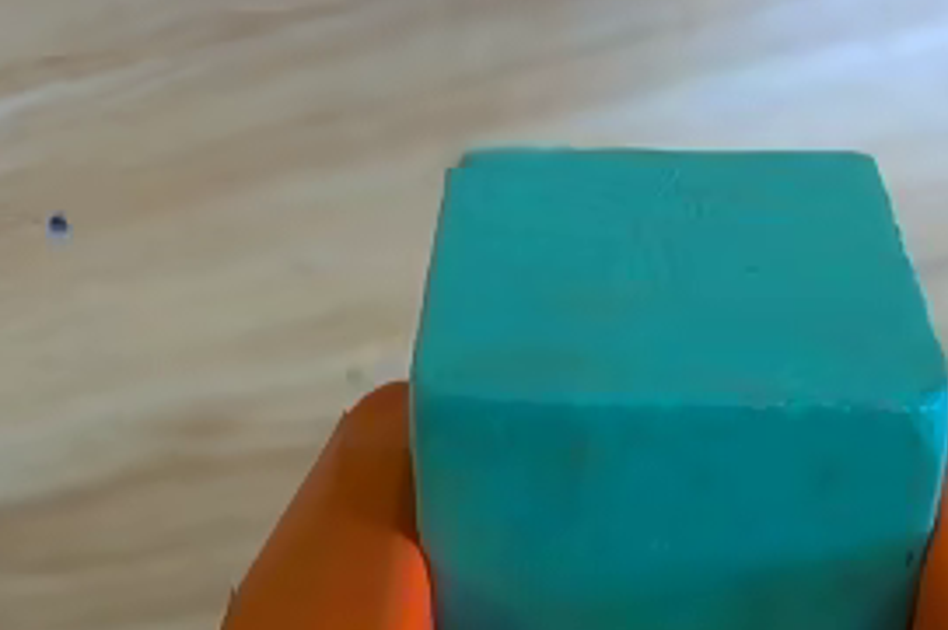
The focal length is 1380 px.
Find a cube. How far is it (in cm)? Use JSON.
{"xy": [673, 446], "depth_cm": 10.7}
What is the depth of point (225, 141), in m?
0.23
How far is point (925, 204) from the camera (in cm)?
22.8
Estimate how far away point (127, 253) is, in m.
0.24
